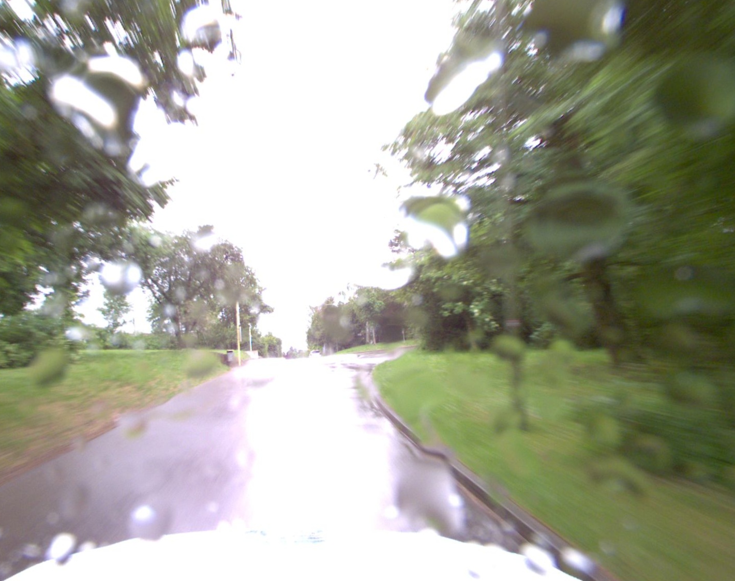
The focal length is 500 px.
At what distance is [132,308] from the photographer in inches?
1643

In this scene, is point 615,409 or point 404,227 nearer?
point 615,409

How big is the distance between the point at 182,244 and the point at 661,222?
22.6m

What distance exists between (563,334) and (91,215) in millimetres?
18480

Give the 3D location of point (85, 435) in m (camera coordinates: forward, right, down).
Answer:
(7.04, -4.42, 2.23)

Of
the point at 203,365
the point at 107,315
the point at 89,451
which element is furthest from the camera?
the point at 107,315

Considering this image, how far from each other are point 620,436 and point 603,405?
0.31 meters

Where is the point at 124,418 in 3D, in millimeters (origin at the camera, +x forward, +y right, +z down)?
(8625, -4594, 2357)

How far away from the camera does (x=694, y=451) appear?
175 inches

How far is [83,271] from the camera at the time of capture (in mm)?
21544

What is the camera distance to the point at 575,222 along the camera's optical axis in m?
11.7

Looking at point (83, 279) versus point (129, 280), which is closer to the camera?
point (83, 279)

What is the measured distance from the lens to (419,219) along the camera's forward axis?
52.1ft

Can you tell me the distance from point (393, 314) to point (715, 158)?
150 ft

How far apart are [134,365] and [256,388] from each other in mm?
4445

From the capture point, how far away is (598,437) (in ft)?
17.0

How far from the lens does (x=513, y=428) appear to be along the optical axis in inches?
263

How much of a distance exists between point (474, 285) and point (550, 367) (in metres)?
9.47

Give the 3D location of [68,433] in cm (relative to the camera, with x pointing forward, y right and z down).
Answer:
(695, -465, 217)

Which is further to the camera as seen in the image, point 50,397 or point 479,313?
point 479,313

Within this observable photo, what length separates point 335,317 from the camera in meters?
56.6

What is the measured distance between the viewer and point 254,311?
145ft

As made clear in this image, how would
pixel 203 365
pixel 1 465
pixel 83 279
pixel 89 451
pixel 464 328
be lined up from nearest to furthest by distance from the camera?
pixel 1 465 → pixel 89 451 → pixel 203 365 → pixel 83 279 → pixel 464 328
